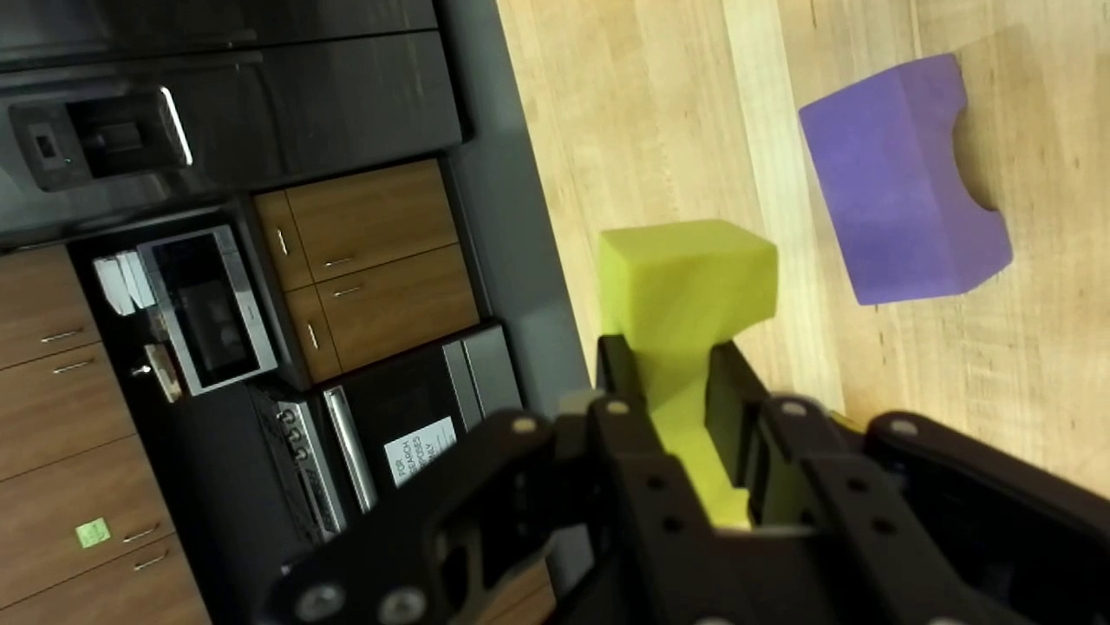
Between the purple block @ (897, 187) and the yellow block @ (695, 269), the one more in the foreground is the yellow block.
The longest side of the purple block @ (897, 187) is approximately 0.08 m.
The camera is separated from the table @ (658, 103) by 0.34 m.
